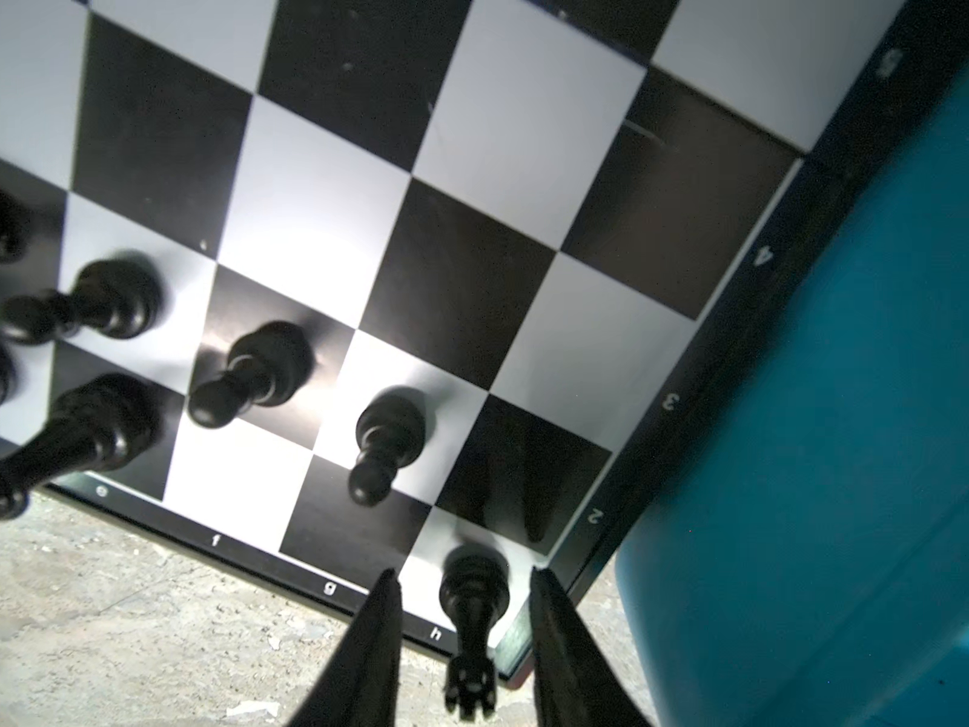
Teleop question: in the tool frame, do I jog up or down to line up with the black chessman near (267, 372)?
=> It's up.
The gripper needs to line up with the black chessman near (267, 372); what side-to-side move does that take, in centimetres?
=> Just about 3.9 cm to the left.
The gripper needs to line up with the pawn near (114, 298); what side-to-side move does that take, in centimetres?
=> Just about 6.9 cm to the left.
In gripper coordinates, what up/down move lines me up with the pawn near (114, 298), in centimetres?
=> Move 6.1 cm up.
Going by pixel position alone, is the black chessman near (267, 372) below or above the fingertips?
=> The black chessman near (267, 372) appears above the fingertips in the frame.
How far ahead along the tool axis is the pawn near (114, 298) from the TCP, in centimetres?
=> 1.7 cm.
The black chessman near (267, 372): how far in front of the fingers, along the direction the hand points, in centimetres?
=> 1.2 cm along the approach axis.
